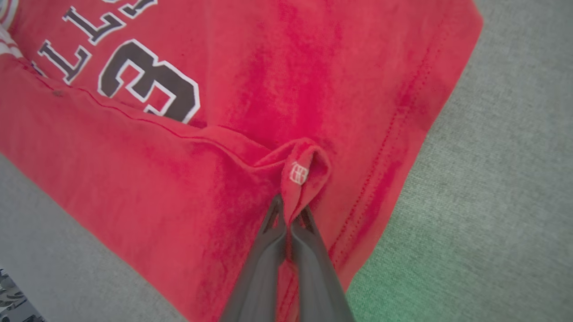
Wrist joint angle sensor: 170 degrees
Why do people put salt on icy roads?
Salt lowers the freezing point of water, which helps melt the ice.
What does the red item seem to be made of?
It seems to be made of soft fabric.
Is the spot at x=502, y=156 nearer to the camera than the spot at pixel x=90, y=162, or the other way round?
Pretty sure it's the spot at x=502, y=156.
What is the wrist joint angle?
170 degrees
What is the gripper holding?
A fold of red cloth
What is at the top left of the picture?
Dark letters with white outlines
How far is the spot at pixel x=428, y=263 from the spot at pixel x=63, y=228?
They're about 0.218 m apart.
